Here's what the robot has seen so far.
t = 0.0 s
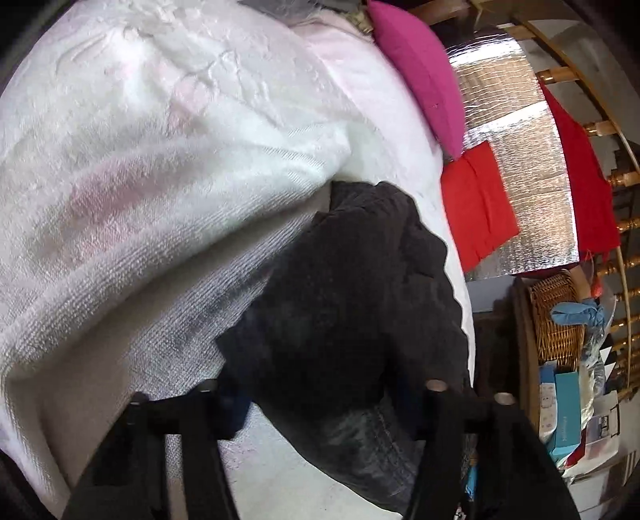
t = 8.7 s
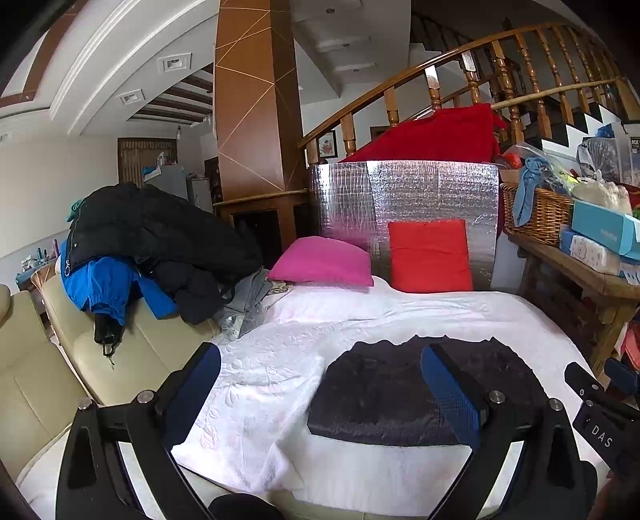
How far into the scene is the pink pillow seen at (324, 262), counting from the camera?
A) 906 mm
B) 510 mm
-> A) 906 mm
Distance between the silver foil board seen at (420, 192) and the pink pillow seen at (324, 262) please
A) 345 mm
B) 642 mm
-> B) 642 mm
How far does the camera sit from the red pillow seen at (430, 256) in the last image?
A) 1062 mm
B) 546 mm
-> A) 1062 mm
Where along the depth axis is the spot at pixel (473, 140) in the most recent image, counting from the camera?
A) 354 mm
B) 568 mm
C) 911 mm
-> C) 911 mm
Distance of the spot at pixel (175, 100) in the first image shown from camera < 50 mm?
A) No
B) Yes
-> A) No
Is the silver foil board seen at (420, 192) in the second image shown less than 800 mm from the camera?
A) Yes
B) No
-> B) No
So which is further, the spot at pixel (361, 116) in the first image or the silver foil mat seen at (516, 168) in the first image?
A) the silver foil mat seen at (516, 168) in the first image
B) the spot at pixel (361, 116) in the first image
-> A) the silver foil mat seen at (516, 168) in the first image
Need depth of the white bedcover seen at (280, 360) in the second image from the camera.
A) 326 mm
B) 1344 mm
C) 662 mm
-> C) 662 mm
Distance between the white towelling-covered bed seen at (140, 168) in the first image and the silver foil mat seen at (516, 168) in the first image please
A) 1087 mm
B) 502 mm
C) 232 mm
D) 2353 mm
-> A) 1087 mm
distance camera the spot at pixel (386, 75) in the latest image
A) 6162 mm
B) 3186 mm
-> B) 3186 mm
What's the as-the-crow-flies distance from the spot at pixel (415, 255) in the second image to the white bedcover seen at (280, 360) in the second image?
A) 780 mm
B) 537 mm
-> A) 780 mm
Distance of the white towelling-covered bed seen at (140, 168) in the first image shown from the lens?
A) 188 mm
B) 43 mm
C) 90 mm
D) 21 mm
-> C) 90 mm
